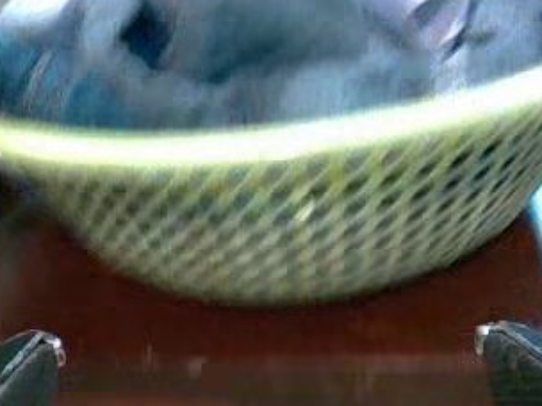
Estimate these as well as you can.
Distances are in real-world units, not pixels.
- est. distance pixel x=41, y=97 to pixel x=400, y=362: 0.14 meters
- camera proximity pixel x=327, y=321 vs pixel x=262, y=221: pixel x=262, y=221
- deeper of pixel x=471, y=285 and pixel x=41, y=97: pixel x=471, y=285
